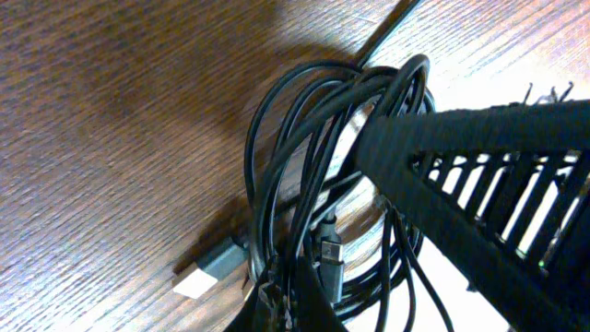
how long is the thing, the USB plug
Answer in m. Just the number.
0.029
From where this photo was taken, how far away is the USB plug (m)? Just the number.
0.112
